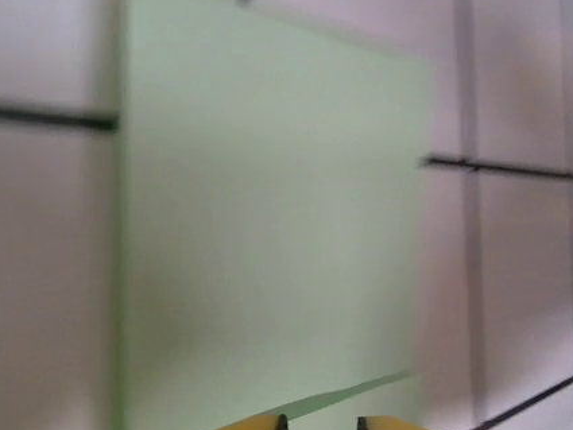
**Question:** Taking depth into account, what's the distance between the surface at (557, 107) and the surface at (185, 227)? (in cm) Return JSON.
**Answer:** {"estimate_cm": 21.1}

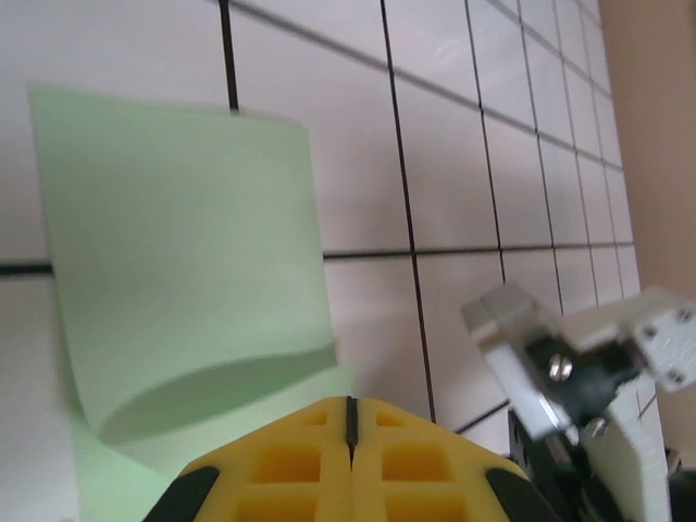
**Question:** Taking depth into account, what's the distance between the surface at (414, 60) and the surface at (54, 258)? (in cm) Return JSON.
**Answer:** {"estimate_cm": 21.4}

